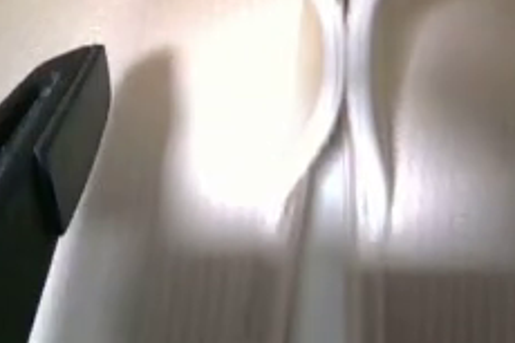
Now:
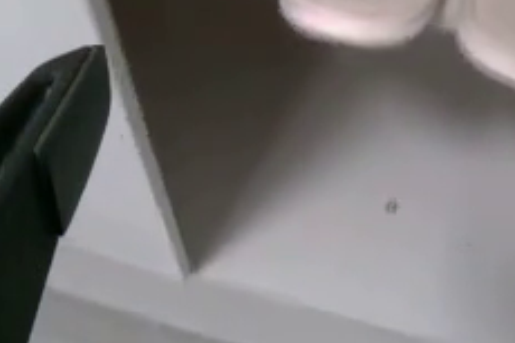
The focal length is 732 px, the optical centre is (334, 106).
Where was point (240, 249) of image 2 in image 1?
out of view
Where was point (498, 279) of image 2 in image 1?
out of view
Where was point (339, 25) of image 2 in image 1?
out of view
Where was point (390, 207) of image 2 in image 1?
out of view
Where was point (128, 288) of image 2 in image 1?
out of view
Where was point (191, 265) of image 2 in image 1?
out of view
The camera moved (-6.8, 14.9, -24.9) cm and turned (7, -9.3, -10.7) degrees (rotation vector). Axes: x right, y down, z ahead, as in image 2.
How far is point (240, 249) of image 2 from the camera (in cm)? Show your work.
Same point in image 1: out of view, so can't triangulate
Depth: about 52.2 cm
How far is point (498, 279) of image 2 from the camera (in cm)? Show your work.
Same point in image 1: out of view, so can't triangulate
Depth: about 50.8 cm
